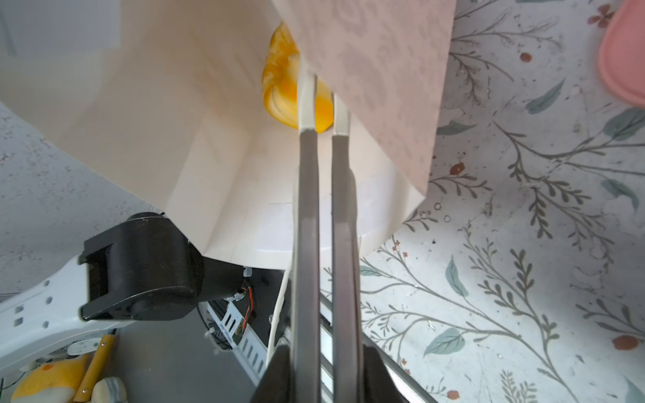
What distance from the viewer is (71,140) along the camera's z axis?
13.5cm

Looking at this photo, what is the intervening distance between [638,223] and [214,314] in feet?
1.395

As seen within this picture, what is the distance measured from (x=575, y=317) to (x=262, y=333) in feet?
0.889

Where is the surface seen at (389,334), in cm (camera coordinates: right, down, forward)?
(5.7, 10.6, 22.6)

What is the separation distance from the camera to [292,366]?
0.256 feet

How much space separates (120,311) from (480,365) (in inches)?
11.16

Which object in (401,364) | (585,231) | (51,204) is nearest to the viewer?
(585,231)

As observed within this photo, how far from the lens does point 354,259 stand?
8.8 cm

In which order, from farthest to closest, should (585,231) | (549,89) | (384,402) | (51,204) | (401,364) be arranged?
(51,204) → (401,364) → (549,89) → (585,231) → (384,402)

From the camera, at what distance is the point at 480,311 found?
0.618 ft

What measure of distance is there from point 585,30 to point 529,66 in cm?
3.3

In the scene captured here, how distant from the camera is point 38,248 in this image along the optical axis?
1.509 feet

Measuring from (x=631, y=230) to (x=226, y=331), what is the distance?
39.4cm

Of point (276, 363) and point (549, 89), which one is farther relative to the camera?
point (549, 89)

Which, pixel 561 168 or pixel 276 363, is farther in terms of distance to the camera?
pixel 561 168

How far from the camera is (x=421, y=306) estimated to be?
0.213 meters

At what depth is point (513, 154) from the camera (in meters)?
0.189

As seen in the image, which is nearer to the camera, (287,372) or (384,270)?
(287,372)

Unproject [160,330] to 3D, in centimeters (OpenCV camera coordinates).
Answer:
(-27.6, 20.6, 46.3)

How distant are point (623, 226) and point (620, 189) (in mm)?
21

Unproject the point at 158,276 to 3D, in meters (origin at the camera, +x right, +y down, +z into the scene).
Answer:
(-0.138, 0.059, 0.230)

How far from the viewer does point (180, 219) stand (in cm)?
17.7

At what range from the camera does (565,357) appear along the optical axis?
0.521 ft
